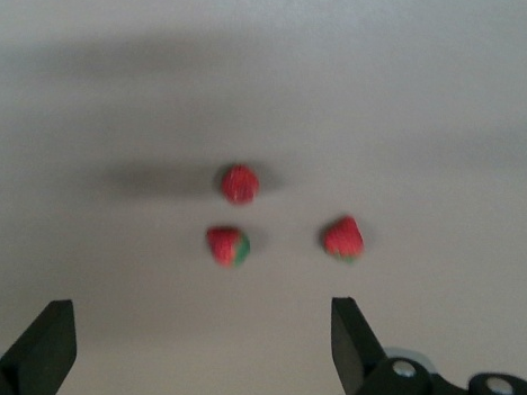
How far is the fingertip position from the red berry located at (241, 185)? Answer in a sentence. The separation between the fingertips and the red berry located at (241, 185) measures 0.182 m.
